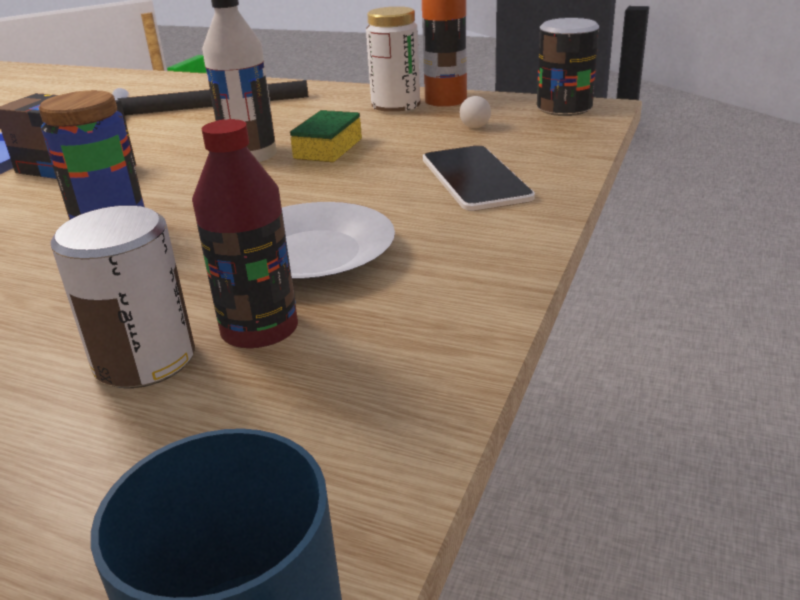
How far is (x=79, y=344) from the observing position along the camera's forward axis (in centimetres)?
58.2

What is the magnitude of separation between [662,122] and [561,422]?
2174 millimetres

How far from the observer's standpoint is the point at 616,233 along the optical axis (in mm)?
2495

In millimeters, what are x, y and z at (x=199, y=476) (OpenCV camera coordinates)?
(-91, 80, 344)

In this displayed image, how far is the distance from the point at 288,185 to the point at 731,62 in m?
3.298

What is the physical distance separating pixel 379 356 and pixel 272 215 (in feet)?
0.414

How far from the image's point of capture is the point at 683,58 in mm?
3739

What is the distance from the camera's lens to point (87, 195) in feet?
2.306

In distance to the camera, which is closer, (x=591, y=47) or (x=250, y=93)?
(x=250, y=93)

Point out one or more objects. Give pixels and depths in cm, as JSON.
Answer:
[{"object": "phone", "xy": [477, 178], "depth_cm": 80.4}, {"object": "jar", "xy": [393, 60], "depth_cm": 99.1}]

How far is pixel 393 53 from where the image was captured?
986 millimetres

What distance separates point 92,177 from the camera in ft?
2.282

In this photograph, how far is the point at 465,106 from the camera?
94.7 centimetres

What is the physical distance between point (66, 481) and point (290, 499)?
0.185 m

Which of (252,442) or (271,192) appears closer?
(252,442)

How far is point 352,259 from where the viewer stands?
670 millimetres

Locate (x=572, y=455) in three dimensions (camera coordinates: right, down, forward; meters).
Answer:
(0.369, 0.333, 1.617)

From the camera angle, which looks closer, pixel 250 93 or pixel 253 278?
pixel 253 278
